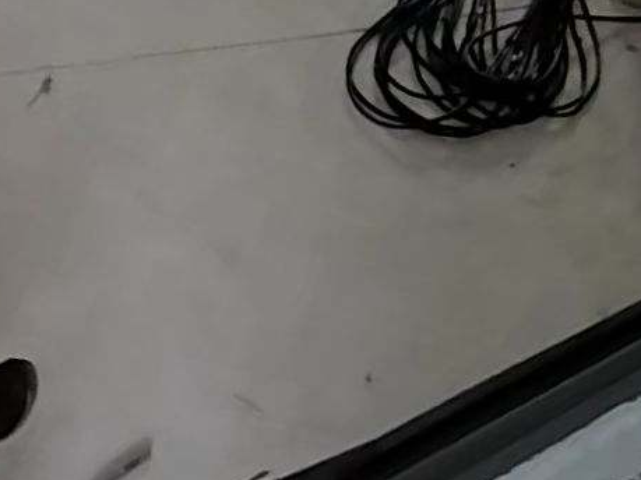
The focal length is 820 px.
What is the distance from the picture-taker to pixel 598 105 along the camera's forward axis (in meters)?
1.513

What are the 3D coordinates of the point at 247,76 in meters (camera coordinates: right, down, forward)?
(-0.126, -0.285, 1.424)

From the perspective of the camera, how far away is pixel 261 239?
4.350 feet

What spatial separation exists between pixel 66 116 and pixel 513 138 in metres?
0.770

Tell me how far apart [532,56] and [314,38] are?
1.358ft

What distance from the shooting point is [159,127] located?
4.377 feet

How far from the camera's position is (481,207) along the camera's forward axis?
1.381 m

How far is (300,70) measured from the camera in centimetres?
146.1

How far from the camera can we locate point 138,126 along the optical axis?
1.331 meters

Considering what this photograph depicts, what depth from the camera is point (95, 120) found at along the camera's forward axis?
1336mm

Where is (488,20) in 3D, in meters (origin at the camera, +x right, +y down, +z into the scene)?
(0.327, -0.429, 1.609)

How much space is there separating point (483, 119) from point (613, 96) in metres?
0.258

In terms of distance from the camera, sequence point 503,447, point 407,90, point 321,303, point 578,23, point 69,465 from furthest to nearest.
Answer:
point 578,23
point 407,90
point 321,303
point 69,465
point 503,447

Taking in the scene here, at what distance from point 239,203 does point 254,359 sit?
0.826ft

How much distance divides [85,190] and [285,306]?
1.230 feet

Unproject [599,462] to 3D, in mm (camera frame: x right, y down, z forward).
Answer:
(91, 73, 274)

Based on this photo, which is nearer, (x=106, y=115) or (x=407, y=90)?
(x=106, y=115)

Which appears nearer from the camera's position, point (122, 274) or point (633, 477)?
point (633, 477)

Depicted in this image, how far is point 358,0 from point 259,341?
70.9 centimetres

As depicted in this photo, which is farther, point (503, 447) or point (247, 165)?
point (247, 165)

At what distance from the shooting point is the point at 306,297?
4.314 ft

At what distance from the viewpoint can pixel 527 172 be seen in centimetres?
144.1

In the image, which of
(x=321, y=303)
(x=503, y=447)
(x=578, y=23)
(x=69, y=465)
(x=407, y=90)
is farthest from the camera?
(x=578, y=23)
